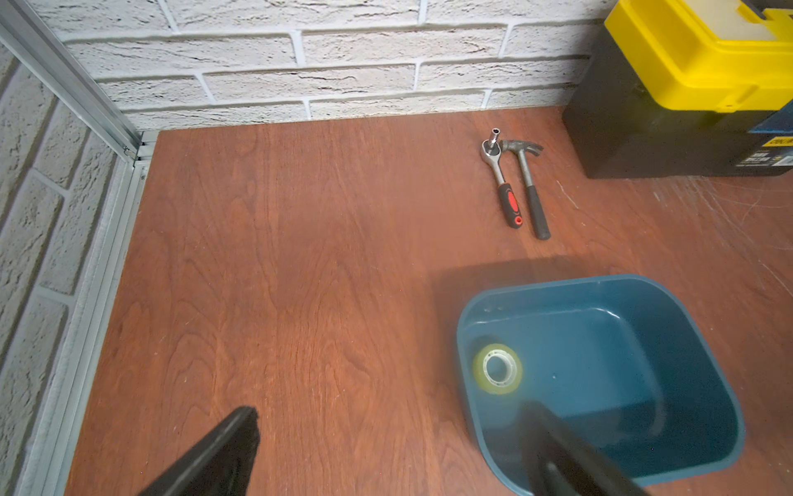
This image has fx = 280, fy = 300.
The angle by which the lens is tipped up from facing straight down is 27°.
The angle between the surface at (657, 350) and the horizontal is 89°.
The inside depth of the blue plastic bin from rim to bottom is 62 mm.
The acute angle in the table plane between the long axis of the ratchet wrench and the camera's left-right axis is 86°.
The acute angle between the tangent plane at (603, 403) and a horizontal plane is 1°.
